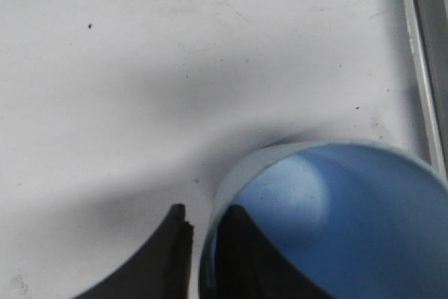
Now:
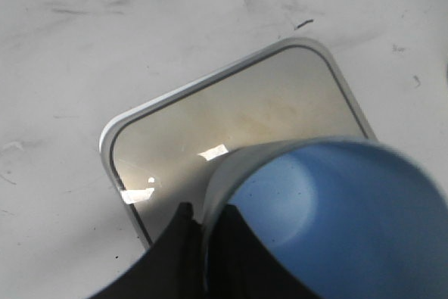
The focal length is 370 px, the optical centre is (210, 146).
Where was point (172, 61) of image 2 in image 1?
out of view
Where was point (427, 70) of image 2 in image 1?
out of view
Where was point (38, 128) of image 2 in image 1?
out of view
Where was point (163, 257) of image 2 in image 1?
on the gripper
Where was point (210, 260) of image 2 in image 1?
on the gripper
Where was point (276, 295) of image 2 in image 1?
on the gripper
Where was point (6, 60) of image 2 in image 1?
out of view
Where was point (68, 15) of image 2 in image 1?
out of view
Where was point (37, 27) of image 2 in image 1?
out of view
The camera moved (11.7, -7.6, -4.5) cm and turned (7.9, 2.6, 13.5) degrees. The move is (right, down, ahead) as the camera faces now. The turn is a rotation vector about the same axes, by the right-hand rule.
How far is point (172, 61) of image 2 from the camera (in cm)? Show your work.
In image 1: out of view, so can't triangulate
Depth ~ 24.0 cm
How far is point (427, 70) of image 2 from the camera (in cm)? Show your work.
In image 1: out of view, so can't triangulate
Depth ~ 25.9 cm
